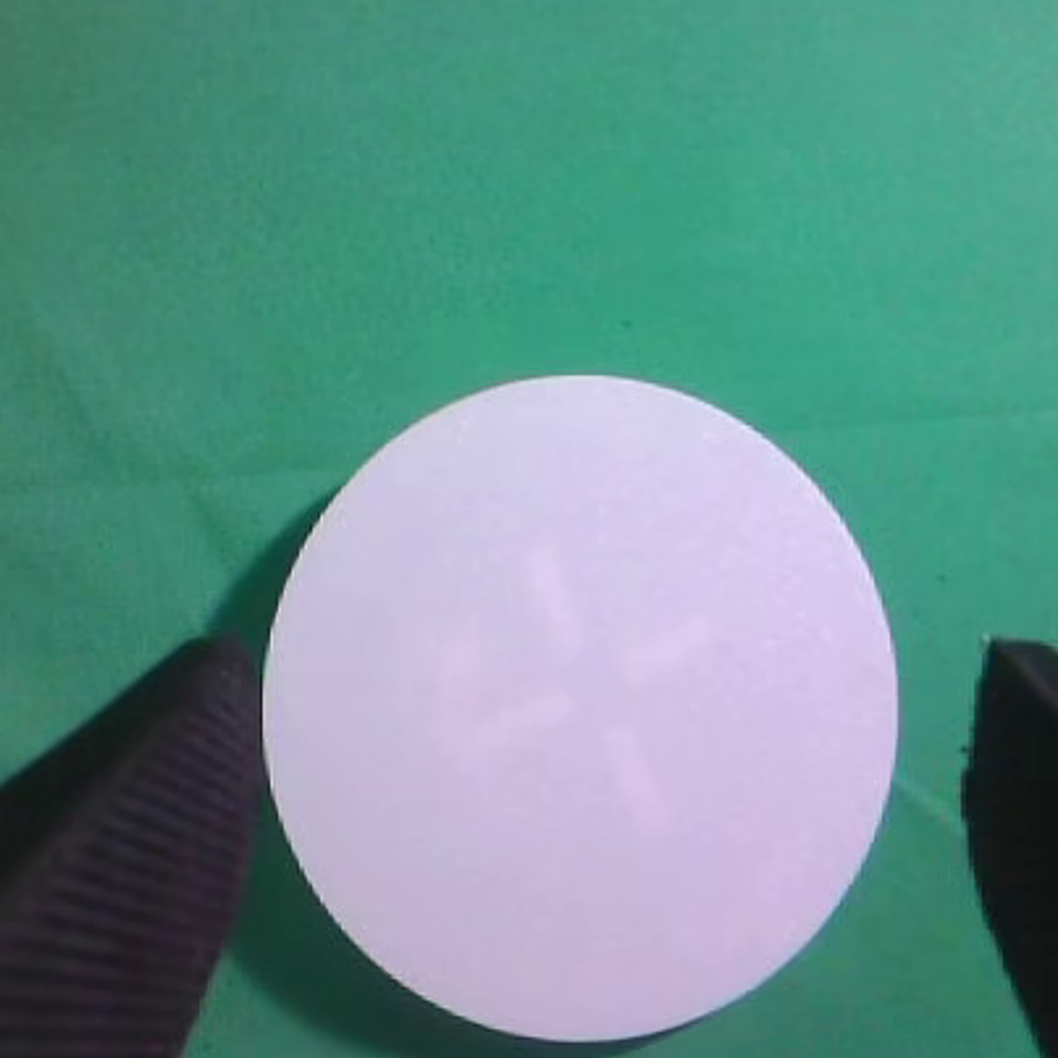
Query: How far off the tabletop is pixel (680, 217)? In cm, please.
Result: Approx. 0.0 centimetres.
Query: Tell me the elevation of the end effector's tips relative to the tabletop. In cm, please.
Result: Approx. 12.8 centimetres.
